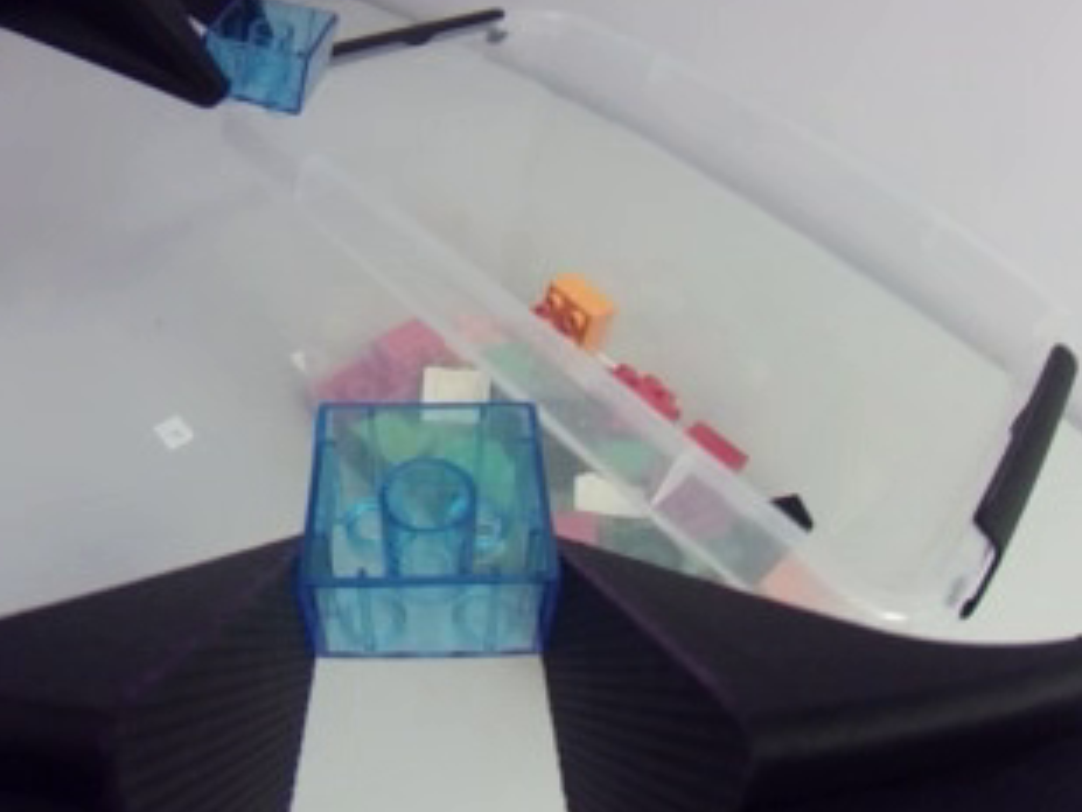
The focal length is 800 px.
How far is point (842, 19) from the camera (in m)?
0.48
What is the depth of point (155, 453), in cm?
36.9
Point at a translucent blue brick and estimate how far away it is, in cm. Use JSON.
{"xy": [428, 547], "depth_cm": 10.2}
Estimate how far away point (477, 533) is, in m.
0.10
